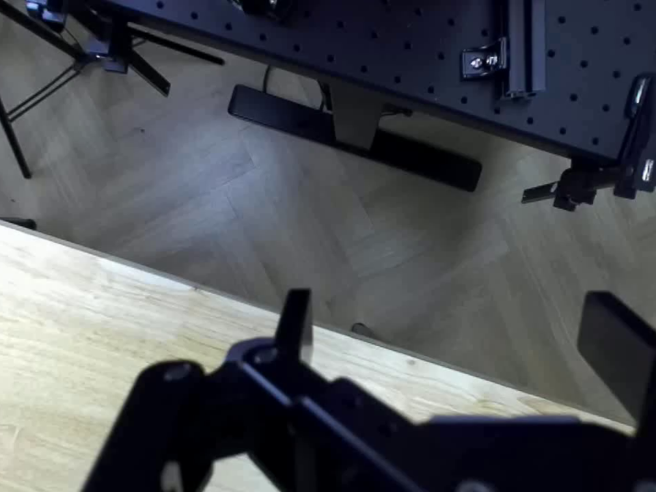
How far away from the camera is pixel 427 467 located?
0.073m

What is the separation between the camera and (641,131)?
1.365ft

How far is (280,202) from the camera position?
3.966ft

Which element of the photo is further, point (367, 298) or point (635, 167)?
point (367, 298)

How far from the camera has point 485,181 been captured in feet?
3.900

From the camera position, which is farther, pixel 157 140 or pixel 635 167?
pixel 157 140

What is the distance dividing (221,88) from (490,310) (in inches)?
32.89

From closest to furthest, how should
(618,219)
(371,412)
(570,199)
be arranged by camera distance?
(371,412) → (570,199) → (618,219)

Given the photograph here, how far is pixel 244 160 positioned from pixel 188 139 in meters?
0.140

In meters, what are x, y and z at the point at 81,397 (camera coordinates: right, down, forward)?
(-0.248, 0.153, 0.521)

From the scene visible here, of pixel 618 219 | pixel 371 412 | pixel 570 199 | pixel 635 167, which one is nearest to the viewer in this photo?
pixel 371 412

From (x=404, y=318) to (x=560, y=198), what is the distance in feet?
2.372

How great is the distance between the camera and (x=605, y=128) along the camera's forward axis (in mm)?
437

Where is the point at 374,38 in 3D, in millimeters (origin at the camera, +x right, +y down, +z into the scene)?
(42, -186, 449)

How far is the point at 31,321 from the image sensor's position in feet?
1.707

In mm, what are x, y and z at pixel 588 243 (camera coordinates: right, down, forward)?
(628, -6, 1180)

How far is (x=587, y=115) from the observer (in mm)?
438

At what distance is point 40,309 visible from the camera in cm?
52.0

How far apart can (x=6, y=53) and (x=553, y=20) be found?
1.256 m

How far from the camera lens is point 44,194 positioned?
1.233m

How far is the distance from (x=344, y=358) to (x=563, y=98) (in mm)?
322

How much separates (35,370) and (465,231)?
93.0 centimetres

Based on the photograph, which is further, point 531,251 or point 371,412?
point 531,251
